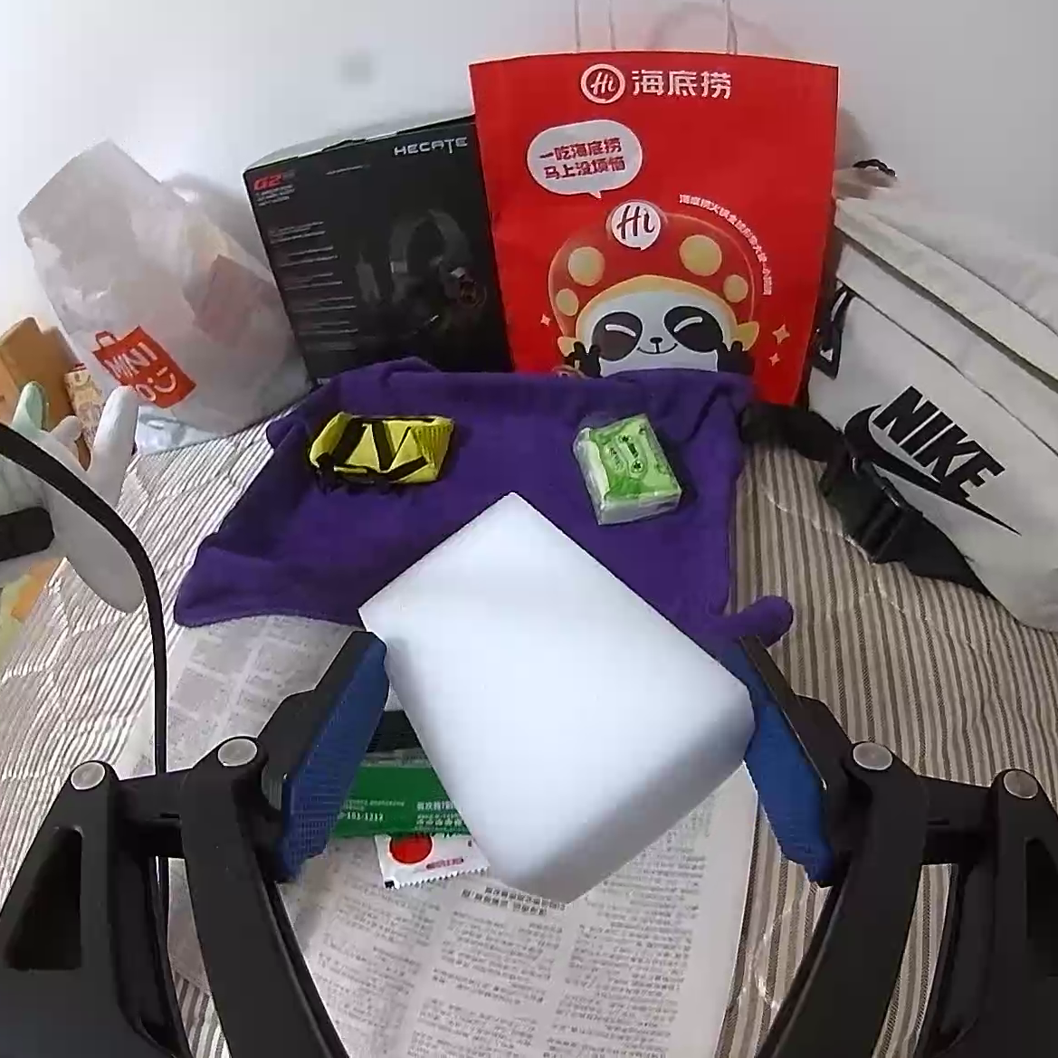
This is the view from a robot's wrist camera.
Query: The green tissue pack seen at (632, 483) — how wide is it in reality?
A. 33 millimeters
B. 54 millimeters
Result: B. 54 millimeters
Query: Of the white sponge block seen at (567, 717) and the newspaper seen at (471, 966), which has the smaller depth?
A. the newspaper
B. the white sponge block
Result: B. the white sponge block
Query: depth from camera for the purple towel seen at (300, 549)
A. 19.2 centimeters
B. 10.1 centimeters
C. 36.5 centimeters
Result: C. 36.5 centimeters
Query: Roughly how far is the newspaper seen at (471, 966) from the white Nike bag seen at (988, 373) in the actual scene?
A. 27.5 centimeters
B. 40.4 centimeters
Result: B. 40.4 centimeters
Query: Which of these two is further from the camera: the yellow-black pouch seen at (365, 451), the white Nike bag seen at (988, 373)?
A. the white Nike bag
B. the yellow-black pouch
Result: B. the yellow-black pouch
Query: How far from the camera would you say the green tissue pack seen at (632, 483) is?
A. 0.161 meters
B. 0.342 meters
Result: B. 0.342 meters
